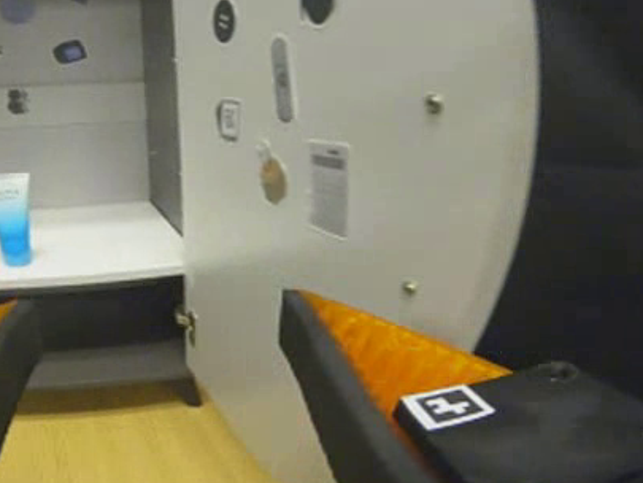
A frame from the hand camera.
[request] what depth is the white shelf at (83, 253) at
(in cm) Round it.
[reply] 61 centimeters
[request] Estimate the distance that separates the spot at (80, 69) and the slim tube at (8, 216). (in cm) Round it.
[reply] 35 centimeters
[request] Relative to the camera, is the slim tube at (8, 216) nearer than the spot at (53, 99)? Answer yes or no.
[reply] Yes
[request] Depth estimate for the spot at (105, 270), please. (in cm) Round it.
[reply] 57 centimeters
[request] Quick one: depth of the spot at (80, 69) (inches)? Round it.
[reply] 28 inches
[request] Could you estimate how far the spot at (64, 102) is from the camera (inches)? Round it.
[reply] 28 inches
